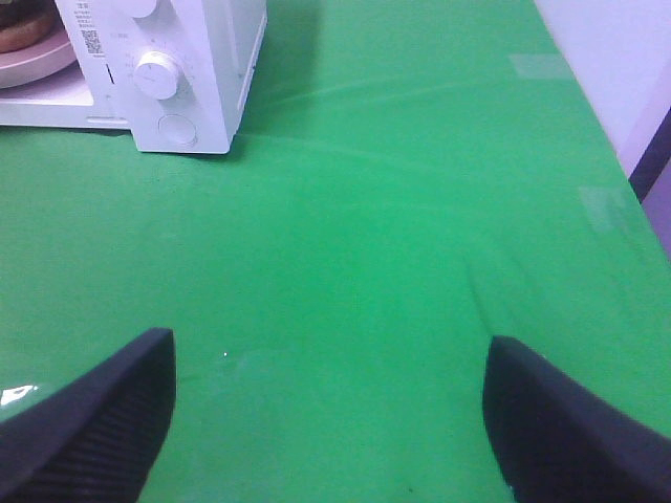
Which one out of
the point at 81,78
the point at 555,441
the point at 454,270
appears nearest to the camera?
the point at 555,441

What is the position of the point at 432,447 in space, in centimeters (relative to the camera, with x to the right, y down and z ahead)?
(6.4, 14.3, 35.2)

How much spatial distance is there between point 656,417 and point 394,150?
0.329 meters

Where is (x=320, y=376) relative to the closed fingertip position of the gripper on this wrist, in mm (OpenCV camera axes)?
(-12, 74, 264)

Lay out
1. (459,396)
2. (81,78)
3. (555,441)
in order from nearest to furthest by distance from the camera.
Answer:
1. (555,441)
2. (459,396)
3. (81,78)

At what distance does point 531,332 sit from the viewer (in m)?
0.410

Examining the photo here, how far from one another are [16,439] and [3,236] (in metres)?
0.476

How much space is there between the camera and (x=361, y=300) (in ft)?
1.407

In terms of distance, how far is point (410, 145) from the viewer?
1.849 ft

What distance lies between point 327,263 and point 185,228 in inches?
5.38

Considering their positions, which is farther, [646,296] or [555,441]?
[646,296]

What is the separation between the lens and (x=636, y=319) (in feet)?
1.371

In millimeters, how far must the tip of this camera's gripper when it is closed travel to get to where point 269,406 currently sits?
270

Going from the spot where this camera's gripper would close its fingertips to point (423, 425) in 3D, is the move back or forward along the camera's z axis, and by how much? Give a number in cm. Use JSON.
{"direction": "forward", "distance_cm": 24.1}

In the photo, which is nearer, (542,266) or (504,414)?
(504,414)

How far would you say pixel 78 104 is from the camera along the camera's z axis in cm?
51.8

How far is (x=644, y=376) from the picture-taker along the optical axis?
385mm

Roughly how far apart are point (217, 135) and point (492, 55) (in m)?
0.386

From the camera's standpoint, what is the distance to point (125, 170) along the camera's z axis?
1.741ft

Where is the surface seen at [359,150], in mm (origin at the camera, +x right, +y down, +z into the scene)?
(24, -88, 557)

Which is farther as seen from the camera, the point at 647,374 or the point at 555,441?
the point at 647,374

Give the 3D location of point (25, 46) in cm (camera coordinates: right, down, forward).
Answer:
(-33.8, -20.3, 57.7)

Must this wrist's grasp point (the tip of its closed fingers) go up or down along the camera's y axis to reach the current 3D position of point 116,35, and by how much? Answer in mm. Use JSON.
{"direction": "up", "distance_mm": 195}

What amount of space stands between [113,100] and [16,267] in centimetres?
17.5

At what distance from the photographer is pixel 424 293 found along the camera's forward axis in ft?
1.423

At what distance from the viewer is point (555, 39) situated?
0.714m

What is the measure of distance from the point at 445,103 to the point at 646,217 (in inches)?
9.61
